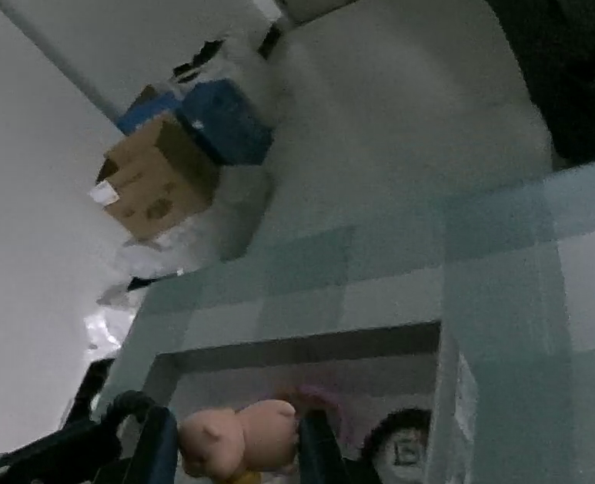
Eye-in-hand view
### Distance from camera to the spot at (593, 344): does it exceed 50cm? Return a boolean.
False

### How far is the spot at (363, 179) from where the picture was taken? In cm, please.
114.4cm.

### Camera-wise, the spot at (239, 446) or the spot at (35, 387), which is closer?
The spot at (239, 446).

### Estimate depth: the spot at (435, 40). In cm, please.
146.7cm.

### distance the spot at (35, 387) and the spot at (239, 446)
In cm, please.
109.7cm.

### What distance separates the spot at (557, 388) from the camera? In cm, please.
19.3cm.

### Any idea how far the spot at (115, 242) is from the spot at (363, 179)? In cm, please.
69.8cm.

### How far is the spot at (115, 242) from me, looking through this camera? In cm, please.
126.7cm.

